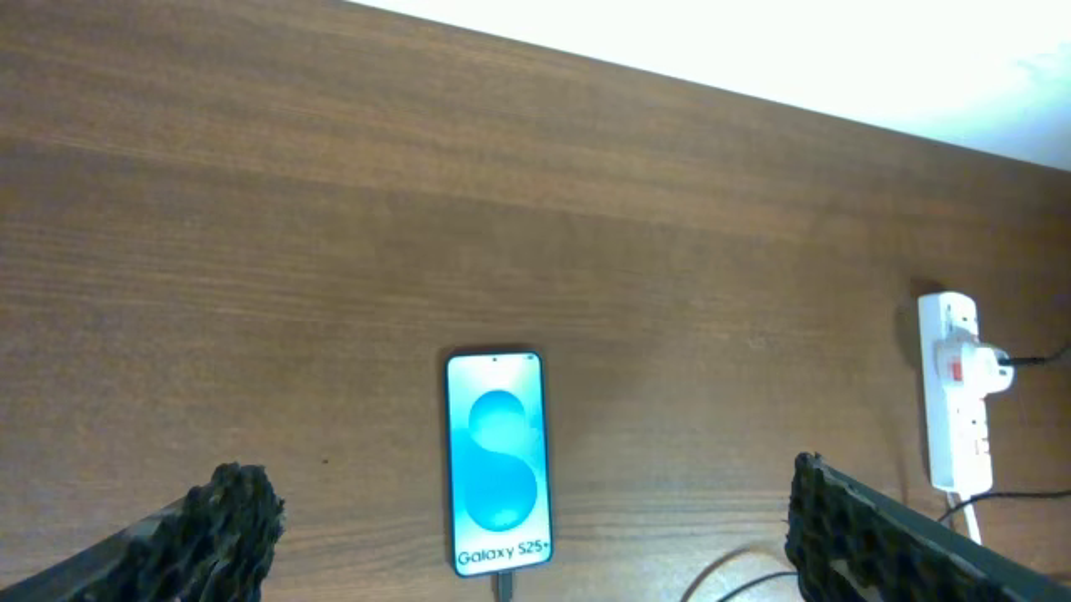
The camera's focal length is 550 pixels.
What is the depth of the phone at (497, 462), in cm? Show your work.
Physical size ~ 7.5 cm
Endpoints: (448, 465), (547, 461)
Apparent size = sqrt((547 - 448)**2 + (465 - 461)**2) = 99 px
Distance = focal length * physical size / apparent size = 550 * 7.5 / 99 = 41.7 cm
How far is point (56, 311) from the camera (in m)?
0.332
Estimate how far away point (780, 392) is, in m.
0.514
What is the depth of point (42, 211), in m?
0.337
